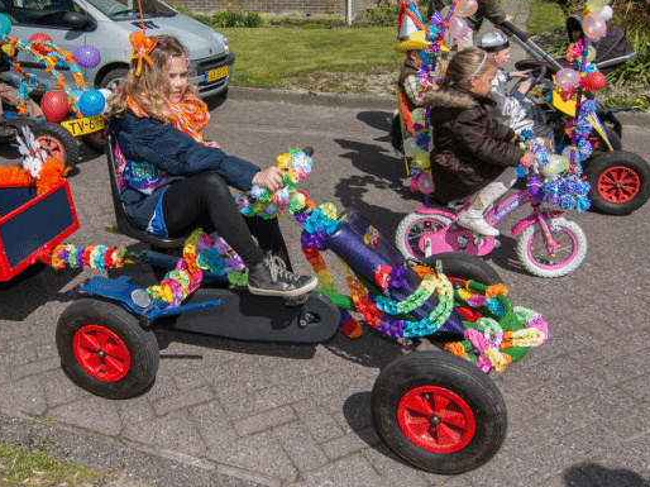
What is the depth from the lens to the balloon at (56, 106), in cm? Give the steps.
Edges: (55, 89), (55, 122)
Physical span across the line of sight ≈ 30.0 cm
Span in the image = 122 − 89 = 33 px
Focal length ≈ 600 px
Distance = focal length × physical span ÷ span in the image = 600 × 30.0 ÷ 33 = 545.5 cm
